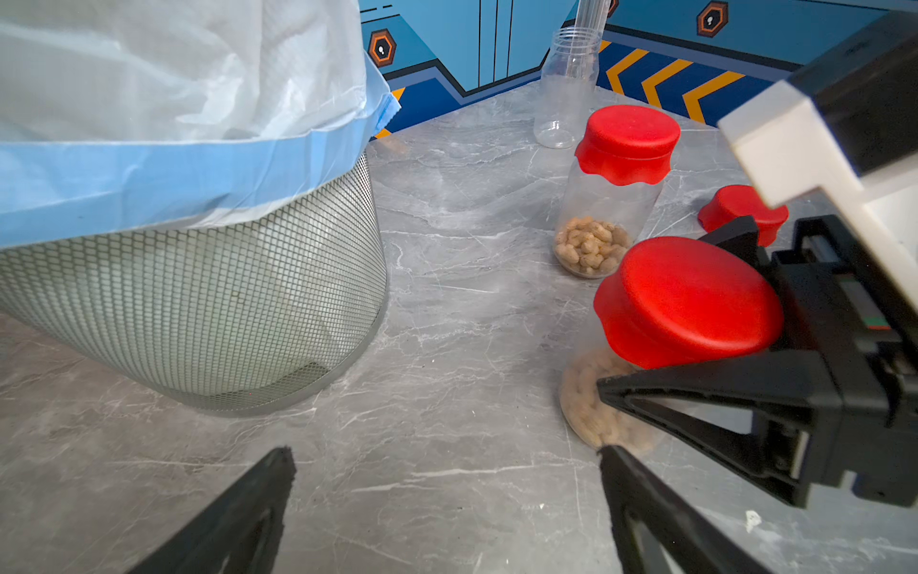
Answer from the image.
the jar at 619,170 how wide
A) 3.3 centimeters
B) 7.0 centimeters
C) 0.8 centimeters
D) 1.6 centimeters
B
